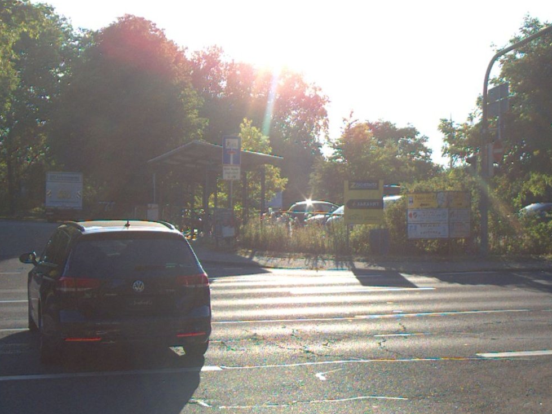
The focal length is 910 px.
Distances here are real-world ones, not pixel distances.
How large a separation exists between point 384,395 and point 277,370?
66.1 inches

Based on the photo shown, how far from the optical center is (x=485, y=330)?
1268 cm

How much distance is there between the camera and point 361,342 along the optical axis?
1149 cm

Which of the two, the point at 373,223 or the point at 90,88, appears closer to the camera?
the point at 373,223

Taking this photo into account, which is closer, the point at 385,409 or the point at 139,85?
the point at 385,409

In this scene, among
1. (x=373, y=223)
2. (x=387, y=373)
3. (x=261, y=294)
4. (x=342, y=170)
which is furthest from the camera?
(x=342, y=170)

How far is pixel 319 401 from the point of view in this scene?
793 centimetres

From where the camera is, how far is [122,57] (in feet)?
206

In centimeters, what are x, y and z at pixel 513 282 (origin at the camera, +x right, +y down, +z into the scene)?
(537, 162, 2040)

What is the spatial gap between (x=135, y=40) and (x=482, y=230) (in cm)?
4353

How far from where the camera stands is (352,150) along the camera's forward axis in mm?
77785

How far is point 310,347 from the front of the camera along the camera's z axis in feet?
36.0

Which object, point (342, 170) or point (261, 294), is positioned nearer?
point (261, 294)

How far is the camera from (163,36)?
7447 centimetres

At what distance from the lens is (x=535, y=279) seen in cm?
2115

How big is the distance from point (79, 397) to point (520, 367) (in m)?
4.56

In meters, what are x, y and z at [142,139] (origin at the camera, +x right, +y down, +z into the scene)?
(-9.57, -4.63, 65.78)

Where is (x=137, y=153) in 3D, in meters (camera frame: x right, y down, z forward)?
(-9.69, -3.54, 63.97)

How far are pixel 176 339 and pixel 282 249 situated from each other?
2009 cm

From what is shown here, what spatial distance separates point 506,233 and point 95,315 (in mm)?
20394

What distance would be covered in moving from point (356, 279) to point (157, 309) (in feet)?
41.8

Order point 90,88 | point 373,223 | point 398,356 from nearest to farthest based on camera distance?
point 398,356, point 373,223, point 90,88

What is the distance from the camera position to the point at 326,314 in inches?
572
